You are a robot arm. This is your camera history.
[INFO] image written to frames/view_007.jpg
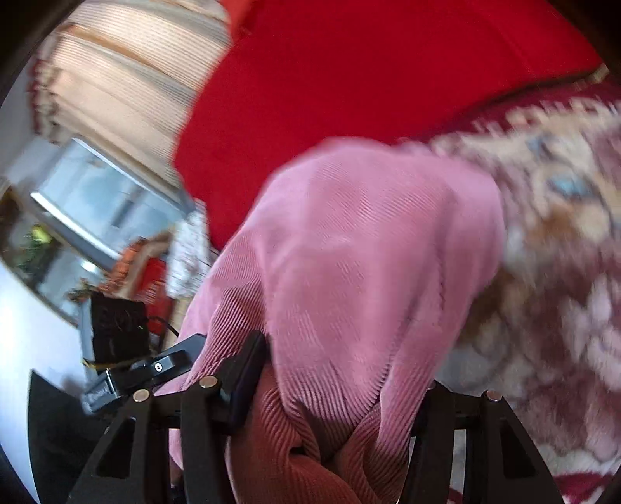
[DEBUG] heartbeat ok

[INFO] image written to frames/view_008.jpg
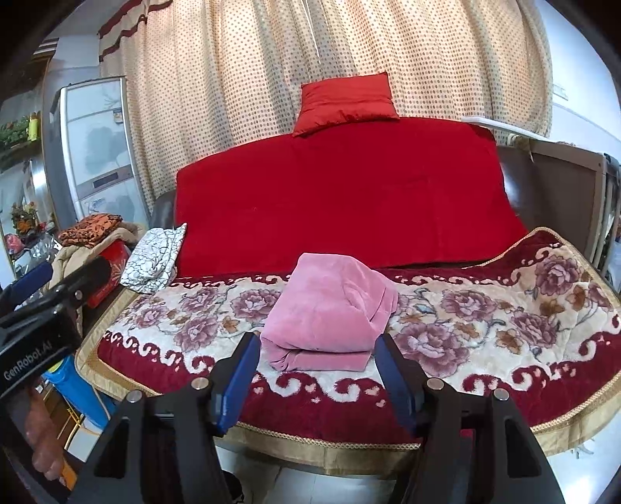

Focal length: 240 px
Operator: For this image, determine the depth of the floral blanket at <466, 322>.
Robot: Estimated at 16.2 inches.
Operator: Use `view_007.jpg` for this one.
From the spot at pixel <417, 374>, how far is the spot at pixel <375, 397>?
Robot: Around 0.7 inches, point to point.
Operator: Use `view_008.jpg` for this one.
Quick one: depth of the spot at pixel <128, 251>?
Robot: About 33.6 inches.
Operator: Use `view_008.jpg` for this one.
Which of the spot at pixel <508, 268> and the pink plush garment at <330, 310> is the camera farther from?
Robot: That's the spot at pixel <508, 268>.
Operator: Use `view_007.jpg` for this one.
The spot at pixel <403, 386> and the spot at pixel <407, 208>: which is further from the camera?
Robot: The farther one is the spot at pixel <407, 208>.
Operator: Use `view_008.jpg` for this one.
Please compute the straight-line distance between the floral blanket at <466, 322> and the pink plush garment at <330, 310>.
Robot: ~11.6 inches
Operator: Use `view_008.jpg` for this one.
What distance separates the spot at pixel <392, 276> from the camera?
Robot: It's roughly 25.0 inches from the lens.
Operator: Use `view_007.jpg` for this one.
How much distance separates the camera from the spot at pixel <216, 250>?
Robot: The camera is 34.4 inches from the spot at pixel <216, 250>.
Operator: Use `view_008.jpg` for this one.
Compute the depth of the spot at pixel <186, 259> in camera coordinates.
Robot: Its depth is about 36.0 inches.
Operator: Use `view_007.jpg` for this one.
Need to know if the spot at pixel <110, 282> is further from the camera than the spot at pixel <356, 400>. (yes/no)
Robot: yes
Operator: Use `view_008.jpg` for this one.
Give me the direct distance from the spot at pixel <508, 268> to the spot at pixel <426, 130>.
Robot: It's about 21.3 inches.
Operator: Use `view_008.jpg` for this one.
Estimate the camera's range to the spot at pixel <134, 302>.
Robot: It's 29.9 inches away.
